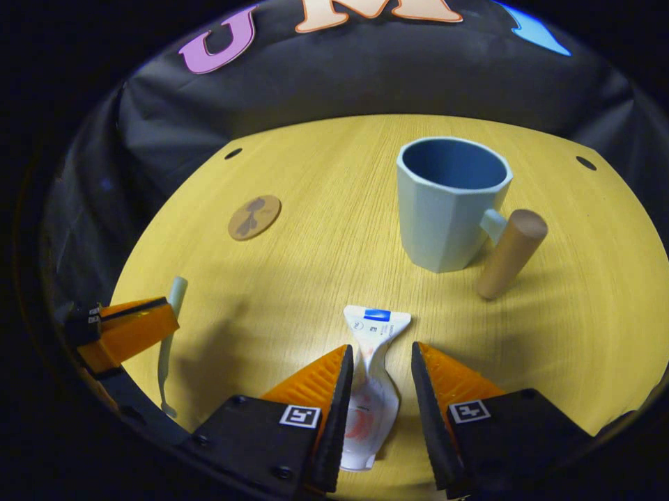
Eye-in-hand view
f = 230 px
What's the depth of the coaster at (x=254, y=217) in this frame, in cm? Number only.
30.1
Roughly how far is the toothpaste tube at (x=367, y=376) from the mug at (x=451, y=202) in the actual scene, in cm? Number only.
14.8
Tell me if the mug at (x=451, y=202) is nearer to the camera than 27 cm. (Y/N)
Y
